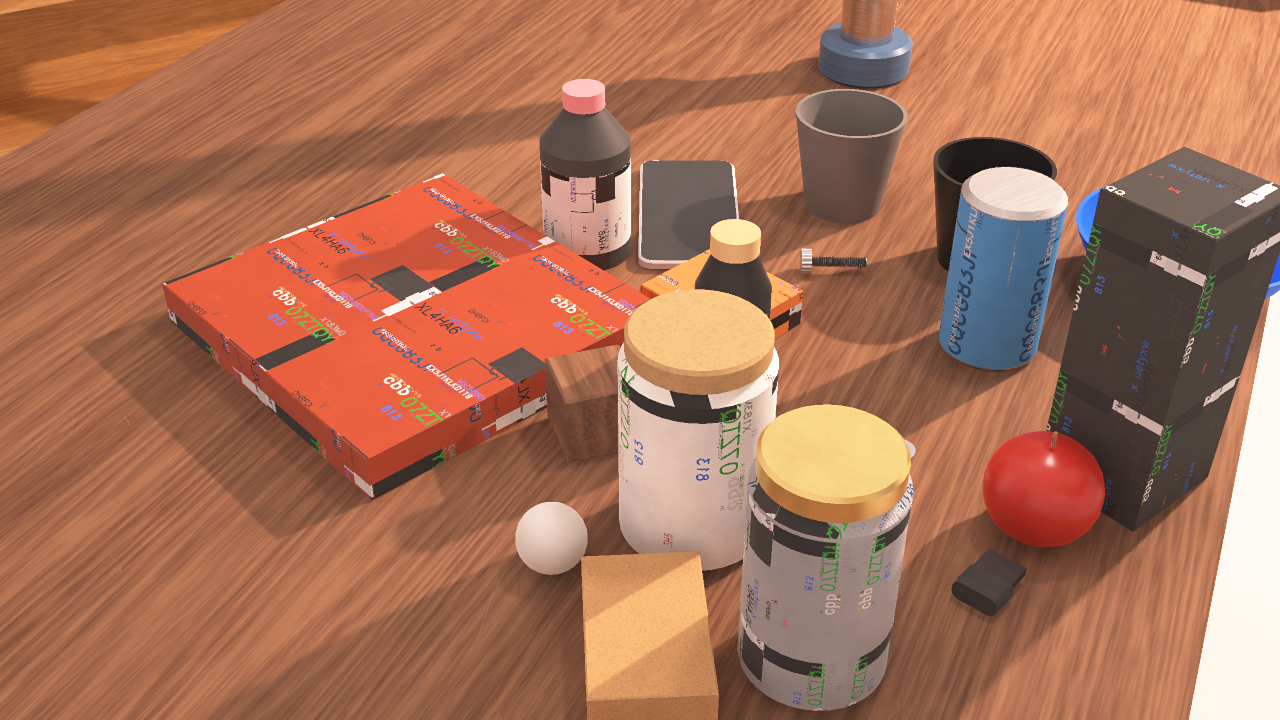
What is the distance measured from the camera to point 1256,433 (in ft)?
7.11

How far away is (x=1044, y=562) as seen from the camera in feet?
2.54

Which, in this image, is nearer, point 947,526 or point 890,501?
point 890,501

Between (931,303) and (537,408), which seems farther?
(931,303)

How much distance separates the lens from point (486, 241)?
0.99m

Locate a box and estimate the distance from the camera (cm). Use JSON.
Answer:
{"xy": [647, 638], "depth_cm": 68.7}

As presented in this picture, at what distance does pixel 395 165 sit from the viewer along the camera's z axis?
115.2 cm

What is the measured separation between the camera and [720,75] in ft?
4.26

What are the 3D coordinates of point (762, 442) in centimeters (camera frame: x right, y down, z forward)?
(5.6, 3.8, 63.5)

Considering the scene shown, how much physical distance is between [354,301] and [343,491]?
159 mm

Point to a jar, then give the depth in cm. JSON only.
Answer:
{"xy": [692, 421], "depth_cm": 69.7}

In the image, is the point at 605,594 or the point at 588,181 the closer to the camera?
the point at 605,594

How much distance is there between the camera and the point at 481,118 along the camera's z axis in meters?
1.22

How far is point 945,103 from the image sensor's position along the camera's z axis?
1250mm

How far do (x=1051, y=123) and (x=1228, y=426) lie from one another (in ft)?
1.40

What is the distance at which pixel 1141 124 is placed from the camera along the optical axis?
47.87 inches

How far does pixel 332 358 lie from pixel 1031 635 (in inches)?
17.79

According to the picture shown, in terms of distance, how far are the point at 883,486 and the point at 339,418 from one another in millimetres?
359

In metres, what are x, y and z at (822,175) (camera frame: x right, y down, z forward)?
(0.139, -0.141, 1.052)
